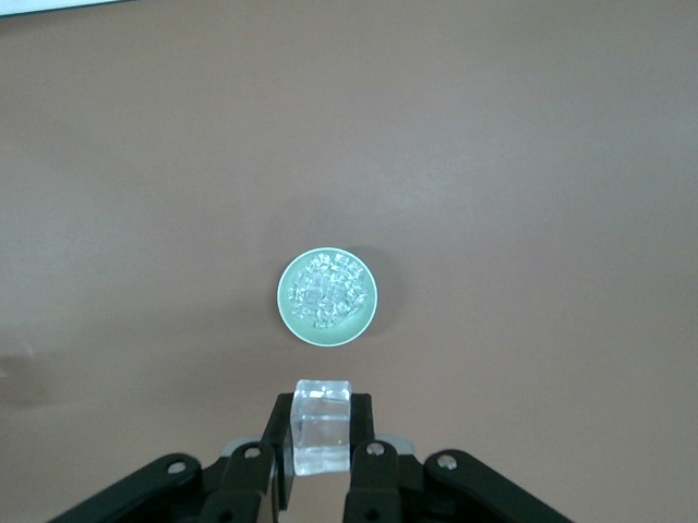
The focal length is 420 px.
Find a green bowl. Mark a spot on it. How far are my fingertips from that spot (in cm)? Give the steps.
Where the fingertips would meet: at (323, 416), depth ≈ 16.4 cm
Green bowl: at (350, 329), depth ≈ 58.7 cm
Ahead = object depth − fingertip depth = 58.7 − 16.4 = 42.3 cm
Right of the fingertips ≈ 1.0 cm
Down from the fingertips ≈ 3.2 cm
Straight-line distance = √(ahead² + right² + down²) = √(42.3² + 1.0² + 3.2²) = 42.4 cm
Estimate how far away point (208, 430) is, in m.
0.636
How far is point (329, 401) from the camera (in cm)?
14.7
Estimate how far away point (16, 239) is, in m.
0.616
